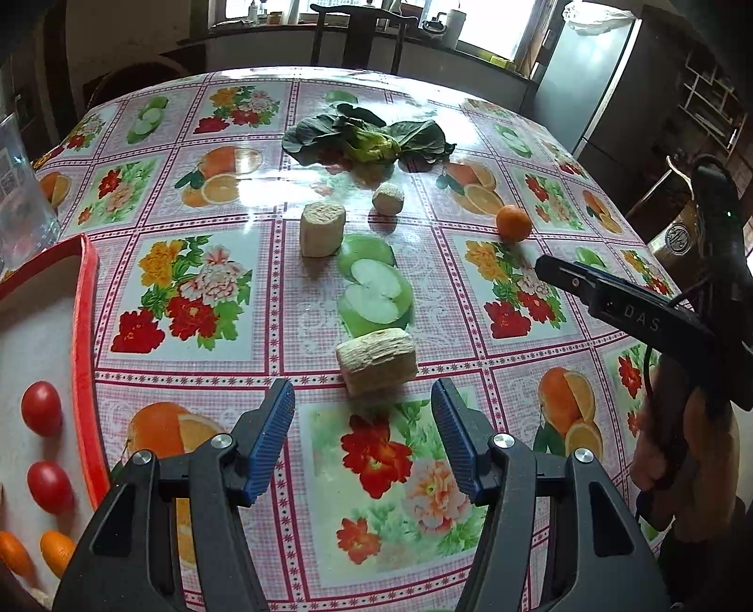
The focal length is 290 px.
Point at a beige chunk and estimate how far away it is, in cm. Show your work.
Position in the image: (377, 360)
Opposite edges: (341, 369), (415, 350)
Span in pixels = √((415 − 341)² + (369 − 350)²) = 76 px
True span ≈ 3.6 cm
Depth = focal length × true span ÷ span in pixels = 290 × 3.6 ÷ 76 = 13.7 cm
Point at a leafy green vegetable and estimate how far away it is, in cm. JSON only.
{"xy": [351, 130], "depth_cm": 24.7}
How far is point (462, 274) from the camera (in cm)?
20.6
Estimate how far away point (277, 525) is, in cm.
10.4
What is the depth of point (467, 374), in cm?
16.4
